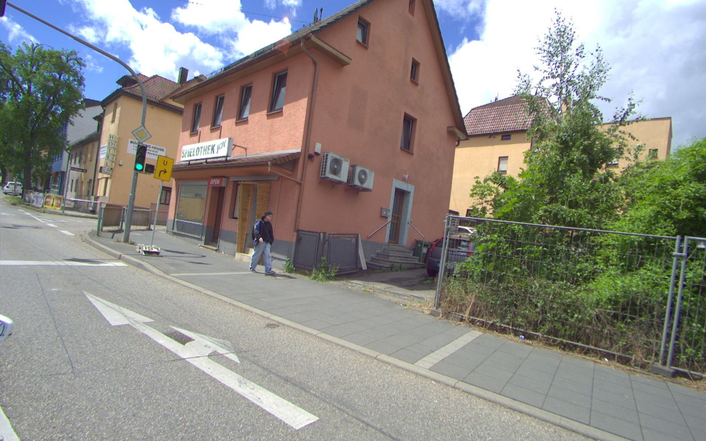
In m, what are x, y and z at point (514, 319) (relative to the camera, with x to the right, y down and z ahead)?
(2.86, 1.53, 6.51)

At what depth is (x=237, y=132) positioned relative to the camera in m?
13.5

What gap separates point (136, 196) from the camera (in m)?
26.3

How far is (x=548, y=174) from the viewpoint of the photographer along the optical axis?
319 inches

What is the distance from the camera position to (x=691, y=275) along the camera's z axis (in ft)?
17.7

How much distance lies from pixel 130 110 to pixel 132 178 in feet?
15.1

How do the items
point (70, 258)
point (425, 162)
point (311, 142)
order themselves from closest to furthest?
1. point (70, 258)
2. point (311, 142)
3. point (425, 162)

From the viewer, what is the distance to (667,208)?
5927mm

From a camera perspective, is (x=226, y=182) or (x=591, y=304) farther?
(x=226, y=182)

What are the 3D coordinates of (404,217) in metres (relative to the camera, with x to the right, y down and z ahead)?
(2.02, -0.51, 14.64)

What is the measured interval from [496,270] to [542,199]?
160cm

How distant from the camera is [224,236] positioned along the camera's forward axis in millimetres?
13335

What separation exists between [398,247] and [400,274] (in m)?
2.18

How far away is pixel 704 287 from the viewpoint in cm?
548

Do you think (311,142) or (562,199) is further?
(311,142)

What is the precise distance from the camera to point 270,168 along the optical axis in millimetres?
10002

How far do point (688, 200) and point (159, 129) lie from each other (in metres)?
30.0

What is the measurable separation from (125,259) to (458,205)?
3008 centimetres

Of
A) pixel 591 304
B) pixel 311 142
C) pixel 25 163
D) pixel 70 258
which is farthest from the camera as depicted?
pixel 25 163

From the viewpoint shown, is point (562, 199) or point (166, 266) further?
point (166, 266)

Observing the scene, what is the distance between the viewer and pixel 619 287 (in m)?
6.13

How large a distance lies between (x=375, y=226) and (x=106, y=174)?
21175 mm

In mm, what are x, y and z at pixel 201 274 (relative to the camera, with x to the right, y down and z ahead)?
(-3584, 991, 8512)
